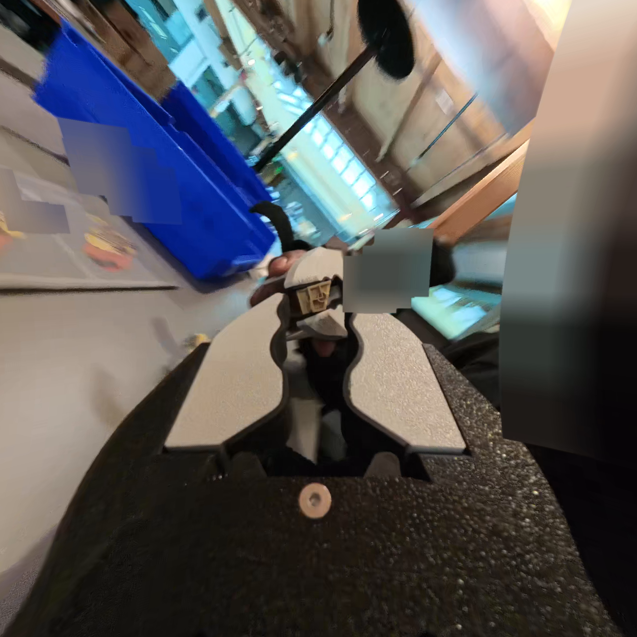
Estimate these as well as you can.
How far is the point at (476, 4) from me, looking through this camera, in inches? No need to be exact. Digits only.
67
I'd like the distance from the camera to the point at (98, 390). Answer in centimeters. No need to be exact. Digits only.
16
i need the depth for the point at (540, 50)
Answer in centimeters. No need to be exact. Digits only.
161
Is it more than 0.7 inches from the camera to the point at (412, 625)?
yes
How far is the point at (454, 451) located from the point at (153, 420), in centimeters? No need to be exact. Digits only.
7
